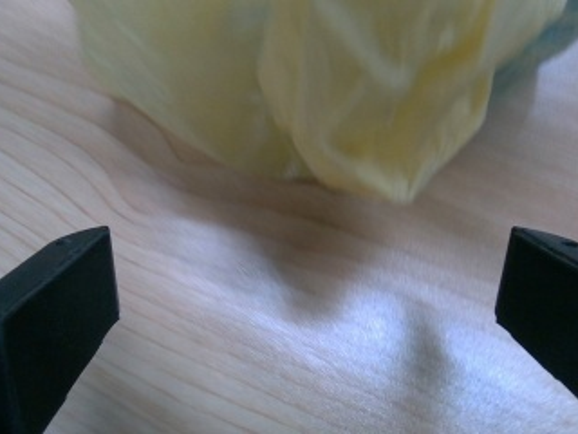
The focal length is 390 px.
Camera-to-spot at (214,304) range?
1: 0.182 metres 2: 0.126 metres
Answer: 2
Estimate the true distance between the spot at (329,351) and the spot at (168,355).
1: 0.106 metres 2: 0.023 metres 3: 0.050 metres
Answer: 3
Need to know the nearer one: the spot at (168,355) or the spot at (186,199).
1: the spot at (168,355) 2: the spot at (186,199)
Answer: 1
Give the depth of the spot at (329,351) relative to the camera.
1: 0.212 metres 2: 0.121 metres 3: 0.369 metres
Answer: 2
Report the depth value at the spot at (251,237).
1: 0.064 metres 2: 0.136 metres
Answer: 2
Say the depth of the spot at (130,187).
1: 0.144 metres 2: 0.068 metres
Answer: 1
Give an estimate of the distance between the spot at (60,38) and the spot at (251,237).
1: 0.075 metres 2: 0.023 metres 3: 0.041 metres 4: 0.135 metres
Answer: 4
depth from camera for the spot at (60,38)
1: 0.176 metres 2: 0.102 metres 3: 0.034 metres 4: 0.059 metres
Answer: 1
